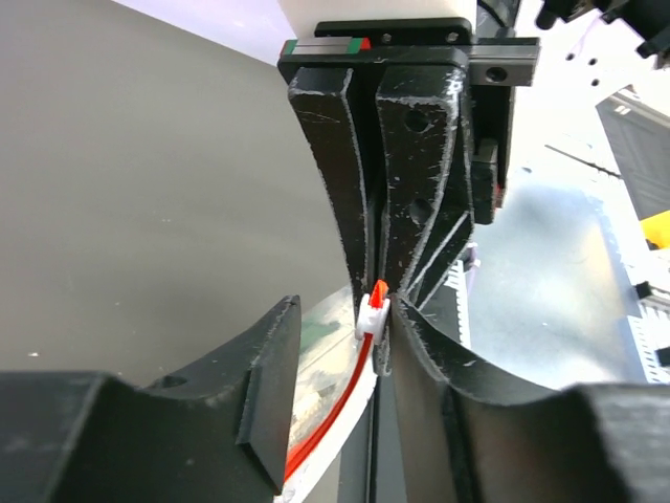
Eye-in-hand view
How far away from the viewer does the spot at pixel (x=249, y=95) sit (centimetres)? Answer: 61.8 cm
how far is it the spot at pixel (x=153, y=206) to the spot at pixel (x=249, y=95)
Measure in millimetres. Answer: 249 mm
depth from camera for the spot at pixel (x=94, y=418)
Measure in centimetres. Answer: 3.4 cm
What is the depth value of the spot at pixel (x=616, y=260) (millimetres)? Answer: 775 mm
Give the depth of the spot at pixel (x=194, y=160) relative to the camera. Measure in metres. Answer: 0.523 m
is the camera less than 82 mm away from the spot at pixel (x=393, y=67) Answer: No
